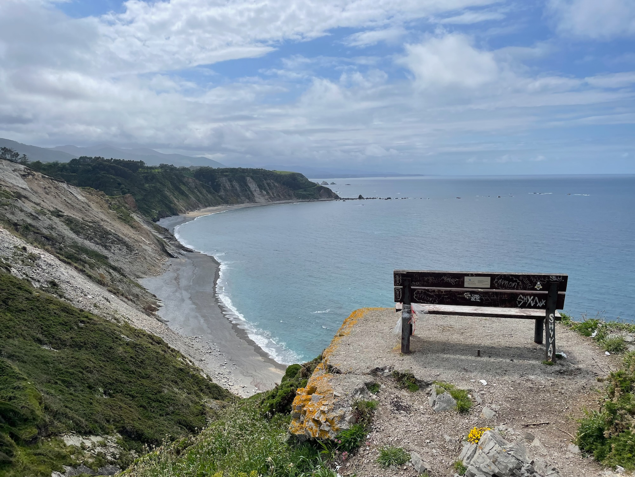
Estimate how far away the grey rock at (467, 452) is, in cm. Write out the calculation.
Endpoints: (475, 443), (464, 465)
Physical span ≈ 27.0 cm
Apparent span = √((475 − 464)² + (465 − 443)²) = 25 px
Focal length ≈ 420 px
Depth = focal length × physical span ÷ apparent span = 420 × 27.0 ÷ 25 = 453.6 cm
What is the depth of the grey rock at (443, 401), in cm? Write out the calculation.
Endpoints: (433, 405), (456, 405)
Physical span ≈ 30.9 cm
Apparent span = 456 − 433 = 23 px
Depth = focal length × physical span ÷ apparent span = 420 × 30.9 ÷ 23 = 564.3 cm
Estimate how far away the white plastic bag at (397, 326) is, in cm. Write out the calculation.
Endpoints: (400, 316), (397, 334)
Physical span ≈ 33.7 cm
Apparent span = √((400 − 397)² + (334 − 316)²) = 18 px
Depth = focal length × physical span ÷ apparent span = 420 × 33.7 ÷ 18 = 786.3 cm
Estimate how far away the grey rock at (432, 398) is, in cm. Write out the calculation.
Endpoints: (434, 388), (430, 406)
Physical span ≈ 25.2 cm
Apparent span = √((434 − 430)² + (406 − 388)²) = 18 px
Depth = focal length × physical span ÷ apparent span = 420 × 25.2 ÷ 18 = 588.0 cm
